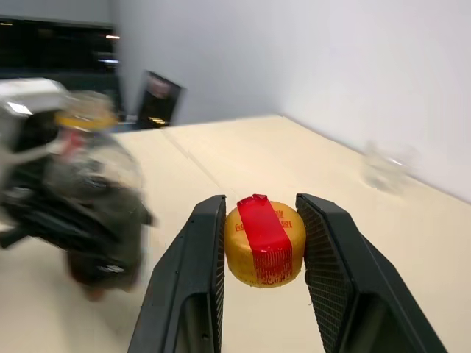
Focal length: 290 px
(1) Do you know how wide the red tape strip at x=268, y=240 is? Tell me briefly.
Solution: To grasp the red tape strip at x=268, y=240, the gripper must open about 0.4 inches.
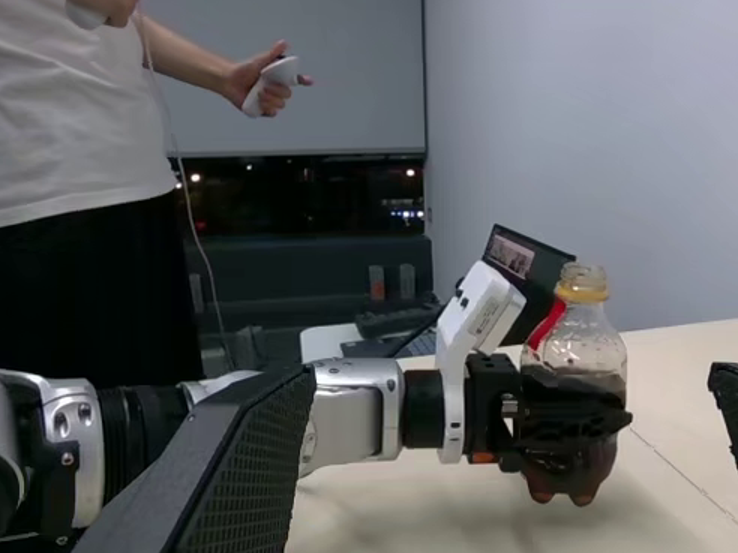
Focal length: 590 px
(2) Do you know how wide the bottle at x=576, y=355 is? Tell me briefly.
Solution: To grasp the bottle at x=576, y=355, the gripper must open about 2.4 inches.
